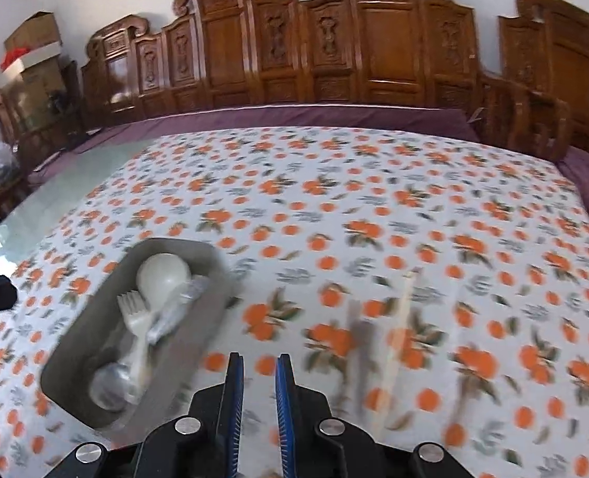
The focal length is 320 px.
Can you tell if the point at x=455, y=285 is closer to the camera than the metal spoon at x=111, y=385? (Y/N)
N.
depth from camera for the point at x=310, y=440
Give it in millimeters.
71 millimeters.
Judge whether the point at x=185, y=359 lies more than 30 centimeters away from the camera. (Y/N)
N.
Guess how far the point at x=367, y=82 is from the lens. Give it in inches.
45.7 inches.
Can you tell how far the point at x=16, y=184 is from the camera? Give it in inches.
52.7 inches.
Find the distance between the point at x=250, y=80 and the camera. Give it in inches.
51.3 inches.
